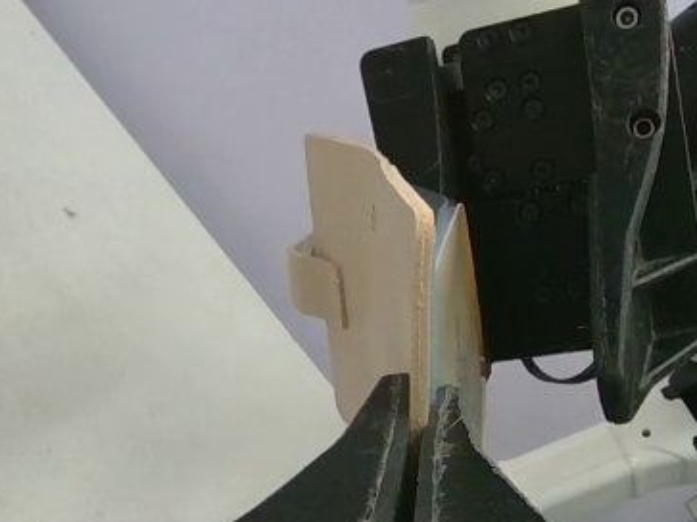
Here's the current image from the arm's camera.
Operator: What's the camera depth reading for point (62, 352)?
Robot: Around 58.1 cm
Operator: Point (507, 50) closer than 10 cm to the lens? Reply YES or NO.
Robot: NO
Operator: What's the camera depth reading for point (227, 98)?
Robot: Around 88.0 cm
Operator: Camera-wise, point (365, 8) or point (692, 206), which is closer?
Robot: Point (692, 206)
